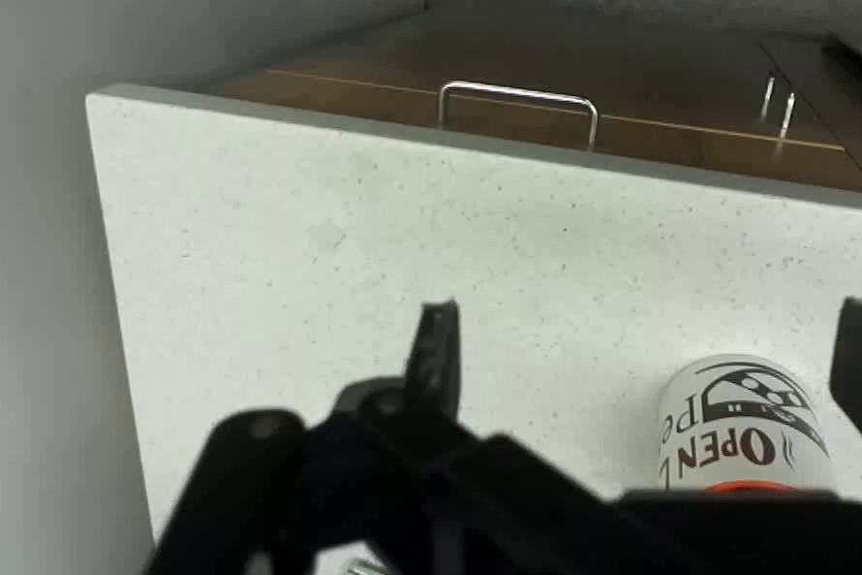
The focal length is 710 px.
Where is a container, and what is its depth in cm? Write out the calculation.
Position in the image: (741, 425)
Endpoints: (659, 421), (817, 421)
Size in pixels = 817 - 659 = 158 px
Physical size ≈ 7.6 cm
Distance = focal length * physical size / size in pixels = 710 * 7.6 / 158 = 34.2 cm
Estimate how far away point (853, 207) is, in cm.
33.8
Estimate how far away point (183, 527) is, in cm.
8.9
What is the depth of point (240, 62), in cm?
64.2
